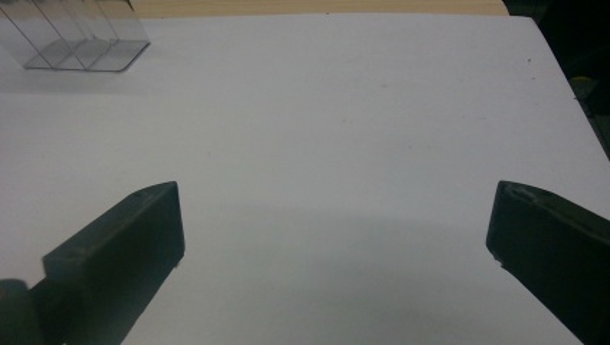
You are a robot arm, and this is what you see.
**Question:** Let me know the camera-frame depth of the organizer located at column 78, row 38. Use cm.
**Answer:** Somewhere near 31.8 cm.

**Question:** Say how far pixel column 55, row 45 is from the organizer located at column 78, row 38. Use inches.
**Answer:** Estimated: 1.0 in.

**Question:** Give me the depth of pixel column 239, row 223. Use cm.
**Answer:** Roughly 19.3 cm from the viewpoint.

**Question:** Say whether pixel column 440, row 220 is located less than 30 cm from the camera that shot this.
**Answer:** yes

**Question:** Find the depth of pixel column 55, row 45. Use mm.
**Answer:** Its depth is about 318 mm.

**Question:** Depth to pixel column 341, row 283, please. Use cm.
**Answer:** I'd estimate 16.4 cm.

